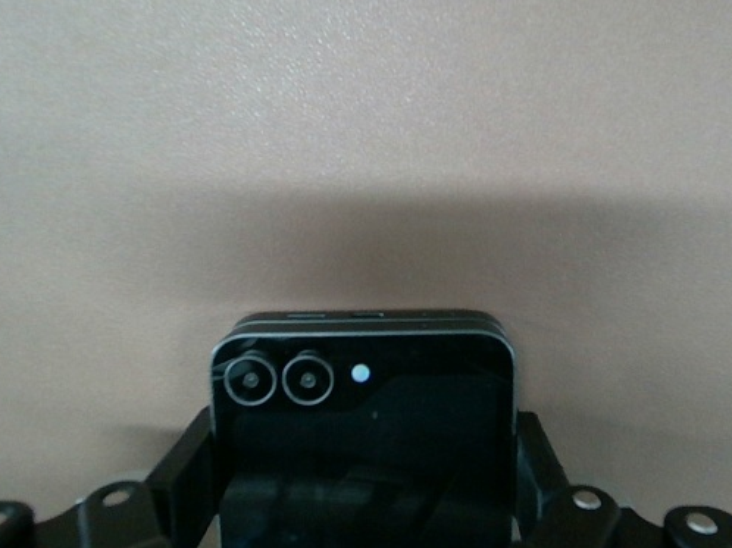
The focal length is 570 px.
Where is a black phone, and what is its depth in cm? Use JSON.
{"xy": [363, 426], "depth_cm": 13.1}
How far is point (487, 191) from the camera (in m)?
0.146
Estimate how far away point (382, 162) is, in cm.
14.5
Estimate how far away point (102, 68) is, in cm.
14.1
